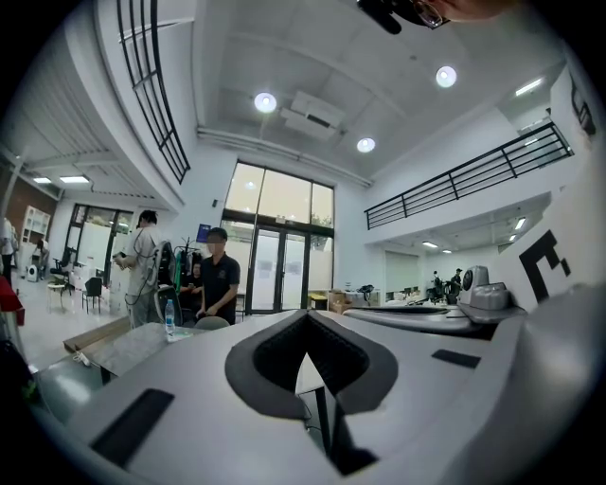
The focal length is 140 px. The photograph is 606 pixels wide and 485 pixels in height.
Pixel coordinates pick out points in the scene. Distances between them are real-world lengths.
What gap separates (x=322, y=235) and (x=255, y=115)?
4.301 meters

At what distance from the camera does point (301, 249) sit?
439.2cm

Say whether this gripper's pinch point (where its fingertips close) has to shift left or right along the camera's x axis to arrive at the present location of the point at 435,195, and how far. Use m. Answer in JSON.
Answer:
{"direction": "right", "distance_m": 3.476}

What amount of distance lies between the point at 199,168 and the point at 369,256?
6053 millimetres

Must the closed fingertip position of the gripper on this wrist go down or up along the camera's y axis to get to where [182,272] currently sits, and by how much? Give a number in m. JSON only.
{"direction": "down", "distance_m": 0.633}

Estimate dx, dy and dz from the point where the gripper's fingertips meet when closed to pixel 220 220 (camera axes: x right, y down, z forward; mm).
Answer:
(-2145, -540, 3129)

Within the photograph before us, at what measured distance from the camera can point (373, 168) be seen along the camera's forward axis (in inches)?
200.81

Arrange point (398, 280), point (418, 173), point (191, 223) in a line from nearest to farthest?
point (191, 223) → point (418, 173) → point (398, 280)

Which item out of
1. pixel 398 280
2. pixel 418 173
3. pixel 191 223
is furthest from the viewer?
pixel 398 280

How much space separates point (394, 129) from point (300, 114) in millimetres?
2890

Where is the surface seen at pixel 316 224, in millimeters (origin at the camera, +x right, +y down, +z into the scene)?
(357, -490, 4703)

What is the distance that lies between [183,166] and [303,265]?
4284 mm

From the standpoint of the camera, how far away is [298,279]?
4166mm

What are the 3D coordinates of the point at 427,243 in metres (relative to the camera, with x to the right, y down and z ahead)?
(4.339, 0.151, 4.211)

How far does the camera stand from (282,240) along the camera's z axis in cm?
423.1

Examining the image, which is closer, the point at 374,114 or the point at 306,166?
the point at 374,114

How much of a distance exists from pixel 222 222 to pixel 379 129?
5391 mm

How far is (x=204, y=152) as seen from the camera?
126.06 inches

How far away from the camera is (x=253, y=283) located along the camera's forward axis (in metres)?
3.666

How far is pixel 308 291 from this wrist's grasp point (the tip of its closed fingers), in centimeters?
429.9

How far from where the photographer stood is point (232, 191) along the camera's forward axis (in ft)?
12.148

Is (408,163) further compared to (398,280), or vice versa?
(398,280)

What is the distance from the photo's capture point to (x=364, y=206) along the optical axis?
5.332 m

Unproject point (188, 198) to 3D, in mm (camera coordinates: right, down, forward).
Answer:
(-2920, -1032, 2915)

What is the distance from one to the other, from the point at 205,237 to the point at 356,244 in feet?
14.753

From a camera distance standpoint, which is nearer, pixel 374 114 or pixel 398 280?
pixel 374 114

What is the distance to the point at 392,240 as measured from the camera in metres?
4.370
